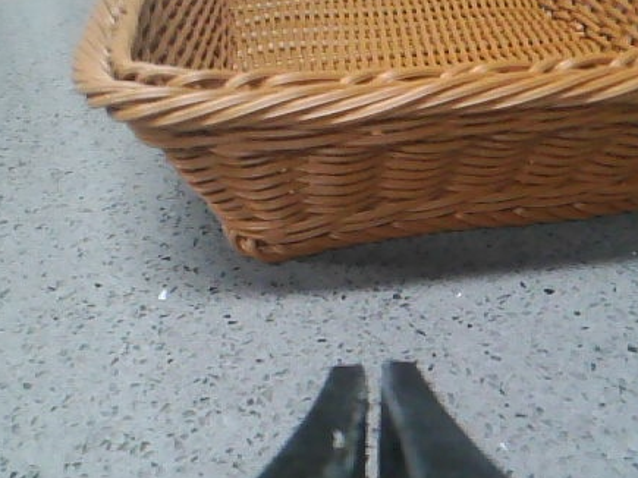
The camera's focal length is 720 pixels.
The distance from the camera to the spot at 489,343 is 18.9 centimetres.
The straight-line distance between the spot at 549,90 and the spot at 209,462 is 11.7 centimetres.
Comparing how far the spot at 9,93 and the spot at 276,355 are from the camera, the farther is the spot at 9,93.
